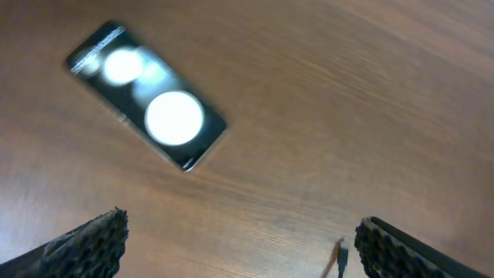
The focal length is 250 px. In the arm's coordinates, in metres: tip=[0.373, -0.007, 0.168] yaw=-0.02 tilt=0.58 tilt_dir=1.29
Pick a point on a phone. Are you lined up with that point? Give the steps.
Phone: pixel (155, 100)
Where the gripper would land: (218, 187)
Gap right in the picture ~ -0.067 m
Gap up in the picture ~ 0.088 m
Picture right, in the arm's axes = (cos(yaw), sin(yaw)) = (cos(-0.02), sin(-0.02)) = (1.000, -0.020)
Picture up, in the arm's axes = (-sin(yaw), cos(yaw)) = (0.020, 1.000)
Move = gap right * picture right + gap up * picture up = -0.067 * (1.000, -0.020) + 0.088 * (0.020, 1.000) = (-0.065, 0.089) m
Target = tip + move = (0.373, -0.007) + (-0.065, 0.089) = (0.308, 0.082) m
Distance to move = sqrt((-0.065)**2 + 0.089**2) = 0.110 m
Lined up (within 0.02 m)? 0.110 >= 0.02, so no
